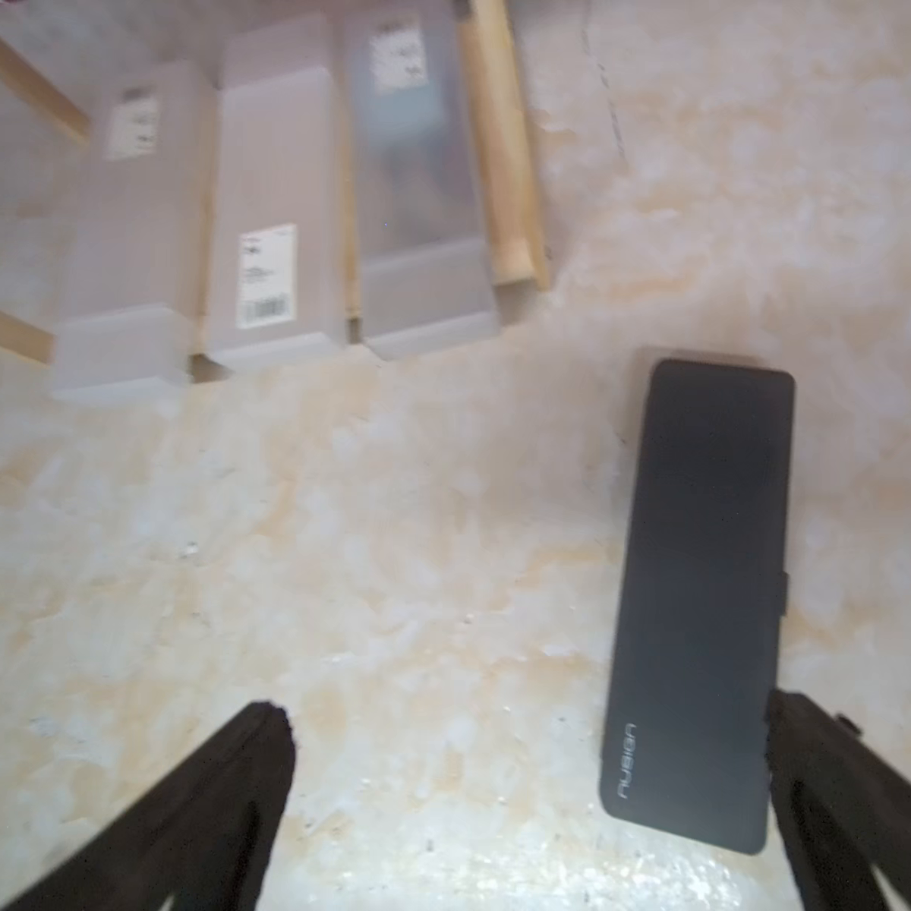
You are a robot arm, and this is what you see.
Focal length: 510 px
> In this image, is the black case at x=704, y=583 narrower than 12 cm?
yes
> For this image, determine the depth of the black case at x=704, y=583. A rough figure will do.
about 0.23 m
